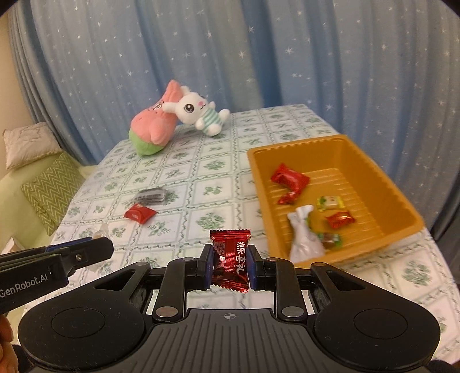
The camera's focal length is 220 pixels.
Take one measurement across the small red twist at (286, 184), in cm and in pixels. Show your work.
Actual size ~ 6.4 cm
Endpoints: (272, 174), (300, 195)
Size in pixels = sqrt((300 - 272)**2 + (195 - 174)**2) = 35 px
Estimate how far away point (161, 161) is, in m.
0.58
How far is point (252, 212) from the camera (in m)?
0.37
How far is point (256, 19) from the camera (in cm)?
60.5
